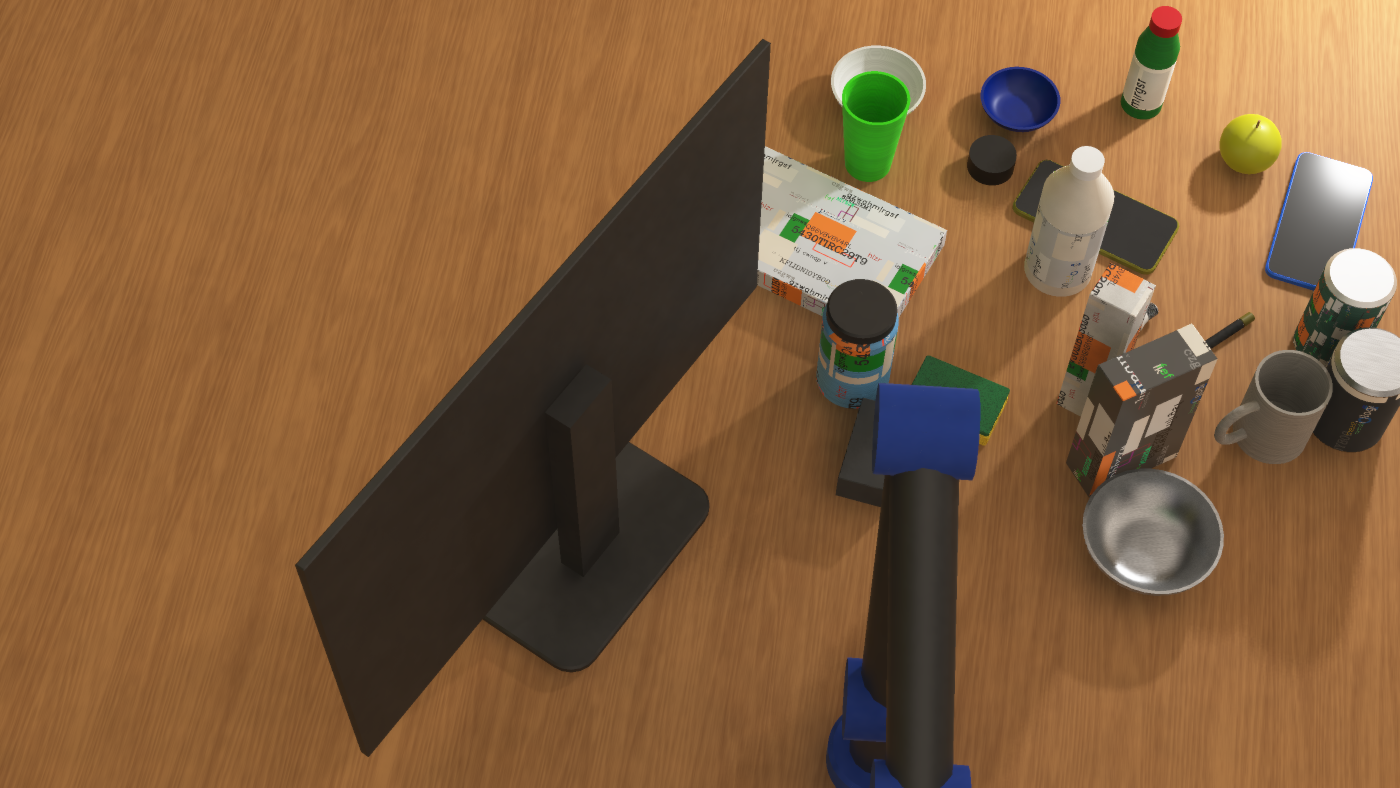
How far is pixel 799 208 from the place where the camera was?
82.29 inches

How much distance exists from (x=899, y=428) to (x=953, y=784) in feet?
0.908

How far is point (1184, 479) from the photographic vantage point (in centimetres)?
192.8

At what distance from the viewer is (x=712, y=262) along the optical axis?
184.1cm

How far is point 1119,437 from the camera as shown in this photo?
187.2 centimetres

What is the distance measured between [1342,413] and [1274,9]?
0.539 m

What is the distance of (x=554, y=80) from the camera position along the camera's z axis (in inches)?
86.75

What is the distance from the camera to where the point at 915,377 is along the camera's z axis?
1996 mm

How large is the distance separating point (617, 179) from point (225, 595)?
0.576m

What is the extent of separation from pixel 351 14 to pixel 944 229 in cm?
67.7

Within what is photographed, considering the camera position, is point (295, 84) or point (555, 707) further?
point (295, 84)

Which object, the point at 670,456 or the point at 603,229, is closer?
the point at 603,229

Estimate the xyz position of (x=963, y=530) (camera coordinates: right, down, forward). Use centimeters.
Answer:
(24.1, 12.5, 194.1)

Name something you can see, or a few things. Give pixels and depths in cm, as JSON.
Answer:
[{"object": "box", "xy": [1105, 331], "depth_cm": 187.5}, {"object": "monitor", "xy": [542, 440], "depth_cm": 170.9}]

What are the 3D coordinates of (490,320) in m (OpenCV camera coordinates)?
(-0.203, -0.071, 2.052)

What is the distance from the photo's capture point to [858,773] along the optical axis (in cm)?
178.4

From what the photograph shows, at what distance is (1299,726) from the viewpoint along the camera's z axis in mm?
1846

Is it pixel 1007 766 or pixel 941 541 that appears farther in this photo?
pixel 1007 766
